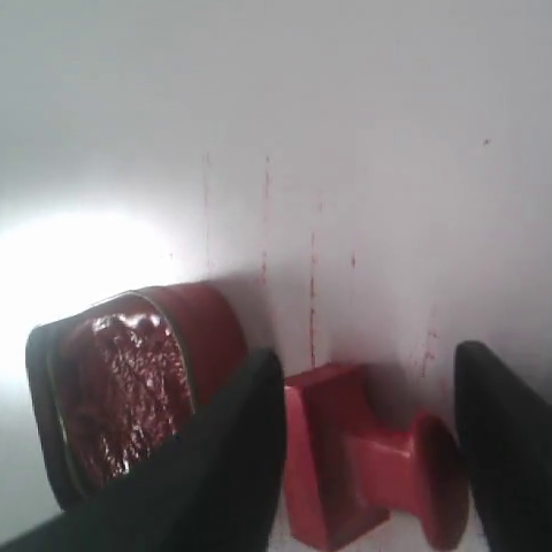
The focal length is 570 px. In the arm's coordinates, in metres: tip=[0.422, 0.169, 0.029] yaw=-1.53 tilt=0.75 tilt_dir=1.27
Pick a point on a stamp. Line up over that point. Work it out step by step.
Stamp: pixel (362, 459)
Spot straight below the gripper: (424, 381)
Error right in the picture ≈ -0.006 m
Error up in the picture ≈ -0.017 m
Picture right, in the arm's axes = (cos(yaw), sin(yaw)) = (cos(-1.53), sin(-1.53)) = (0.041, -0.999)
Picture up, in the arm's axes = (-sin(yaw), cos(yaw)) = (0.999, 0.041)
Move = error right · picture right + error up · picture up = -0.006 · (0.041, -0.999) + (-0.017) · (0.999, 0.041) = (-0.017, 0.005) m
New position = tip + move = (0.422, 0.169) + (-0.017, 0.005) = (0.405, 0.174) m
Length of the move = √((-0.017)² + 0.005²) = 0.018 m
Lined up to begin with (within 0.02 m)? 0.018 < 0.02, so yes
